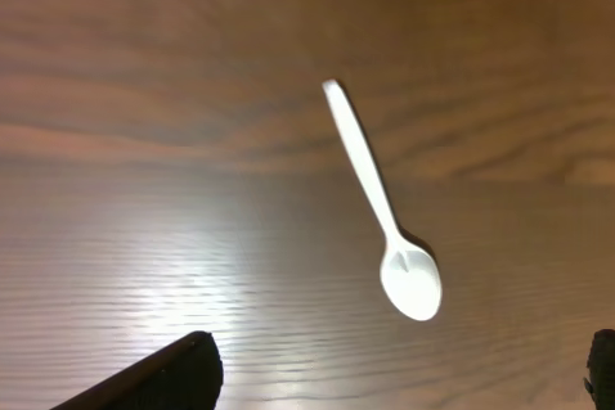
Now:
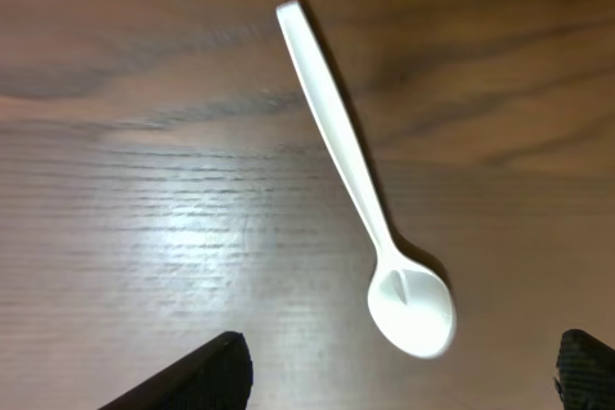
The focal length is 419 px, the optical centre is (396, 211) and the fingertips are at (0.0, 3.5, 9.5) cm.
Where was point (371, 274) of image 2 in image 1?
[382, 254]
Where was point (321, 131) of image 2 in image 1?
[351, 162]
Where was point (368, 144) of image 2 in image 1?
[380, 166]
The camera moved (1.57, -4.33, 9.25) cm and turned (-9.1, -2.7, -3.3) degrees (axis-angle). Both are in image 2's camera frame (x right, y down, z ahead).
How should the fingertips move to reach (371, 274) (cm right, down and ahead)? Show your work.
In image 1: (382, 254)
Lens distortion: small
With the camera's turn undone = (382, 254) rotated by (9.1, 2.7, 3.3) degrees = (401, 187)
Shift in y = 187 - 274 = -87 px
Pixels from centre = 187 - 211 = -24 px
Depth = (focal length * move down - pixels from centre * move ahead) / shift = (419 * (-4.33) - (-24) * 9.25) / (-87) = (-1814.27 - (-222)) / (-87) = -1592.27 / (-87) = 18.3 cm
Right of the camera = (x - centre x) * depth / focal length = (371 - 396) * 18.3 / 419 = -1.1 cm
Down from the camera = (y - centre y) * depth / focal length = (274 - 211) * 18.3 / 419 = 2.8 cm
Offset = (right, down, depth) - fingertips = (-1.1, 2.8, 18.3) - (0.0, 3.5, 9.5) = (-1.1, -0.7, 8.8) cm
Between the fingers? no
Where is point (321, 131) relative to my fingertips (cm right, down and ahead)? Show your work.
In image 1: (351, 162)
Lens distortion: small
With the camera's turn undone = (351, 162) rotated by (9.1, 2.7, 3.3) degrees = (375, 91)
Shift in x = 375 - 321 = 54 px
Pixels from centre = 375 - 396 = -21 px
Depth = (focal length * move right - pixels from centre * move ahead) / shift = (419 * 1.57 - (-21) * 9.25) / 54 = (657.83 - (-194.25)) / 54 = 852.08 / 54 = 15.8 cm
Right of the camera = (x - centre x) * depth / focal length = (321 - 396) * 15.8 / 419 = -2.8 cm
Down from the camera = (y - centre y) * depth / focal length = (131 - 211) * 15.8 / 419 = -3.0 cm
Offset = (right, down, depth) - fingertips = (-2.8, -3.0, 15.8) - (0.0, 3.5, 9.5) = (-2.8, -6.5, 6.3) cm
Between the fingers? no
